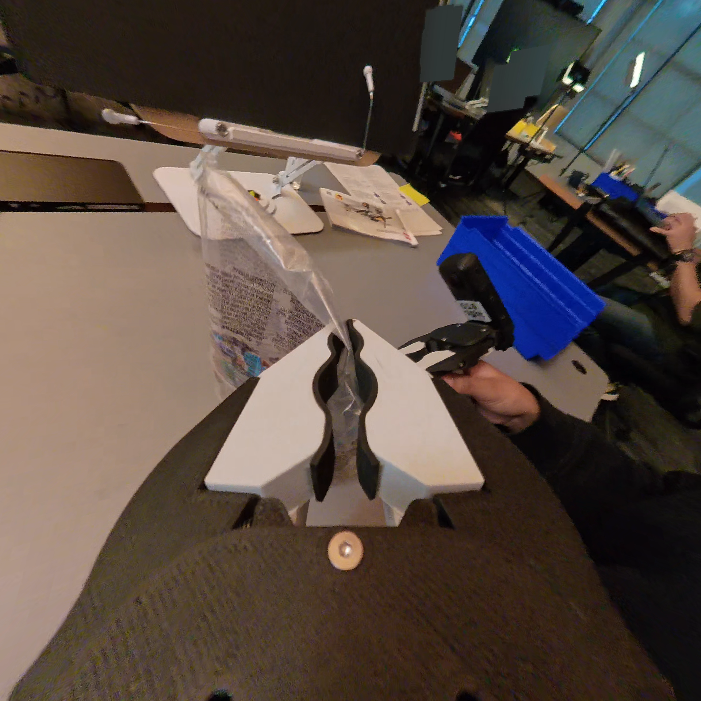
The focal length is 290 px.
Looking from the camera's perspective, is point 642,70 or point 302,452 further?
point 642,70

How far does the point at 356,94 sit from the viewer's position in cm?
37.6

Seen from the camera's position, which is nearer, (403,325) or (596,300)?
(403,325)

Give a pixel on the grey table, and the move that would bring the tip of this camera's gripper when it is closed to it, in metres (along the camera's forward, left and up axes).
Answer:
(94,322), offset (0.122, 0.238, 0.012)

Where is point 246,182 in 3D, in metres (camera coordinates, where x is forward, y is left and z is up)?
(0.507, 0.179, 0.290)

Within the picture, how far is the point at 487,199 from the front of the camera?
3.780 metres

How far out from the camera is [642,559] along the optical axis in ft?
0.865

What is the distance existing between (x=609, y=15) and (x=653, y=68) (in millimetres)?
1100

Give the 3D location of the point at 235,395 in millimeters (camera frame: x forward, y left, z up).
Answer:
(87, 34, -13)

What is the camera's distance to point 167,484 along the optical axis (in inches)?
2.53

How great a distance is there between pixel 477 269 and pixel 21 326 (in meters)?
0.414

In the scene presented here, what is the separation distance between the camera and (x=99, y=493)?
0.680ft

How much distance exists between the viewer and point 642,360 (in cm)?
133.2

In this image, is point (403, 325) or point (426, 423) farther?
point (403, 325)

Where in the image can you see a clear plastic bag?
(250, 288)

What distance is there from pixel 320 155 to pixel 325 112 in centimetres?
4.5

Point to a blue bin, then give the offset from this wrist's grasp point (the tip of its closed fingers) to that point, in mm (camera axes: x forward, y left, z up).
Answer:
(523,288), offset (352, -298, 92)

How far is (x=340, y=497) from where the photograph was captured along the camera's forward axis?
27.1 centimetres

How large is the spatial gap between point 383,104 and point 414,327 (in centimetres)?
31.6

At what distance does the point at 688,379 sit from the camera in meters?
1.272
